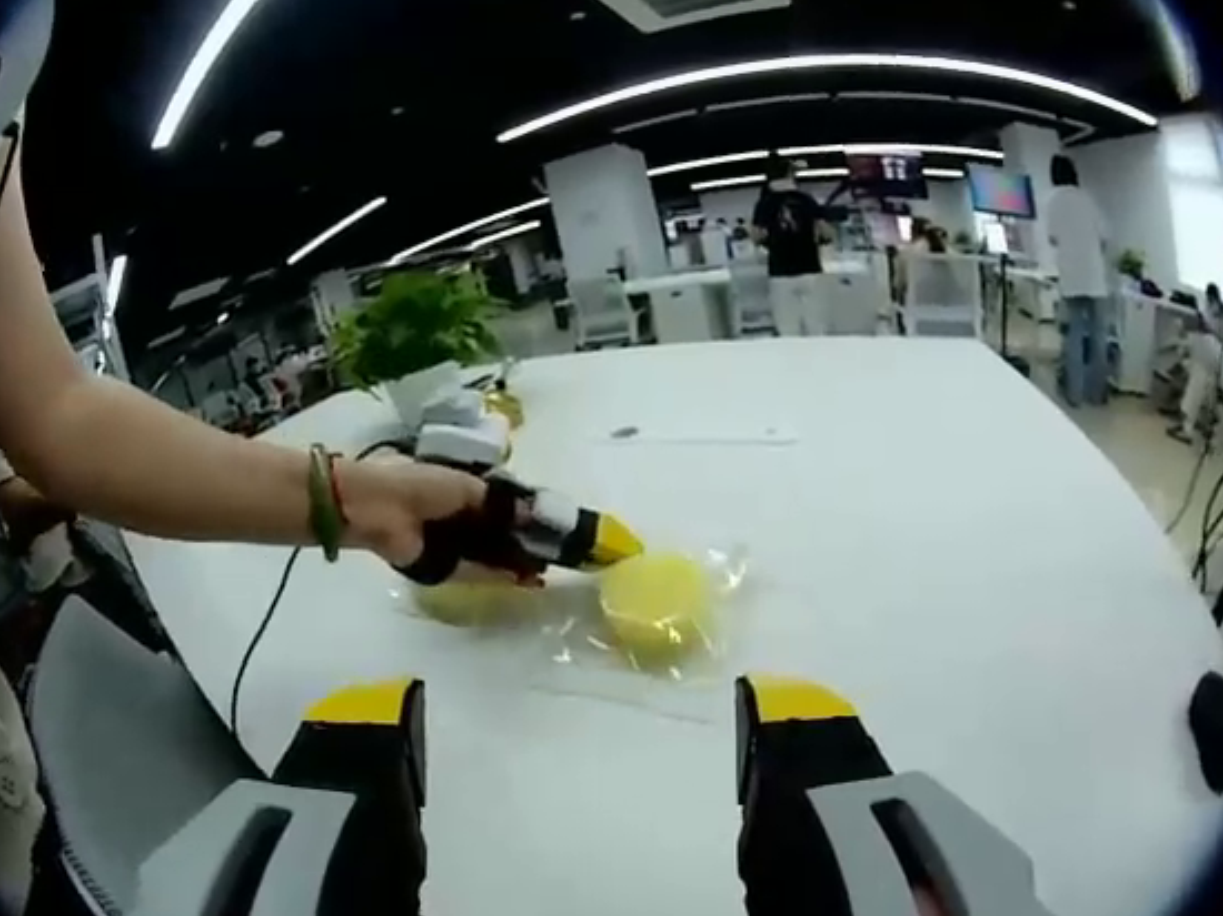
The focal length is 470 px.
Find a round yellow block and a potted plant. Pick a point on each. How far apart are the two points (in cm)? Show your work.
Round yellow block: pixel (657, 594), depth ≈ 30.3 cm
Potted plant: pixel (405, 345), depth ≈ 82.0 cm
Offset in the image plane ≈ 50.1 cm
Depth offset = 82.0 - 30.3 = 51.7 cm
Straight-line distance = sqrt(offset in the image plane^2 + depth offset^2) = sqrt(50.1^2 + 51.7^2) = 72.0 cm
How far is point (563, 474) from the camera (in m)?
0.60
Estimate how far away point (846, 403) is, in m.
0.61
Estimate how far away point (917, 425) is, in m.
0.49
